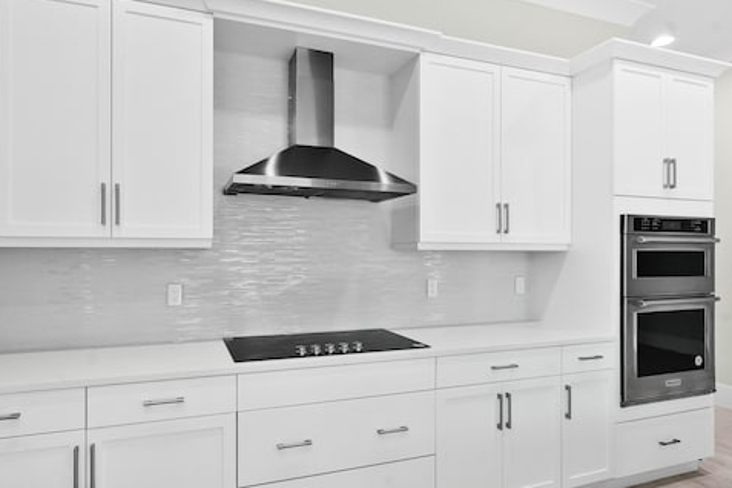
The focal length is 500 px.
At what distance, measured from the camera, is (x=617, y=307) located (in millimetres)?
2873

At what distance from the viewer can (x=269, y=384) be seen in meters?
2.04

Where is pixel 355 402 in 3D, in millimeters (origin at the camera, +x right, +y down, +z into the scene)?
(-53, 708, 2206)

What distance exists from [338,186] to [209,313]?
3.09 feet

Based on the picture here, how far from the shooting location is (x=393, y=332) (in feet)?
9.46

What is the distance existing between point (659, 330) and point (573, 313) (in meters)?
0.45

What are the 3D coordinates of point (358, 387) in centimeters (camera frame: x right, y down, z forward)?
(-4, 64, 222)

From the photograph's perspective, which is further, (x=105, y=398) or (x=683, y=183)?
(x=683, y=183)

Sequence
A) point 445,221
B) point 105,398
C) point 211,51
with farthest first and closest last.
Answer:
point 445,221, point 211,51, point 105,398

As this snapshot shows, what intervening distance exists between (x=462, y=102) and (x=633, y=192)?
1104mm

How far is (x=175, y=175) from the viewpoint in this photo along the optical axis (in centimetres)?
217

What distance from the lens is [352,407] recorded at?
7.21 feet

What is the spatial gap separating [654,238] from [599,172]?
479 mm

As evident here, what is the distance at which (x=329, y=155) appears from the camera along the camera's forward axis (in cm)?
256

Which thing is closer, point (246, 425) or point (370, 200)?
point (246, 425)

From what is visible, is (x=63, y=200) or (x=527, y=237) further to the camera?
(x=527, y=237)

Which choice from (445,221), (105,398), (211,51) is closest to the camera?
(105,398)

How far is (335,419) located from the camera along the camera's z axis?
2.16 metres

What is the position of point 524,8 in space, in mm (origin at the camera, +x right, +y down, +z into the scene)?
(1039, -1562, 3401)

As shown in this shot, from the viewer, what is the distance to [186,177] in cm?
219

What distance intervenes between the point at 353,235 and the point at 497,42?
5.31ft

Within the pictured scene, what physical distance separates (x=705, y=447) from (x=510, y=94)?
2453 mm

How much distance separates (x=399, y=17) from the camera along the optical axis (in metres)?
3.01
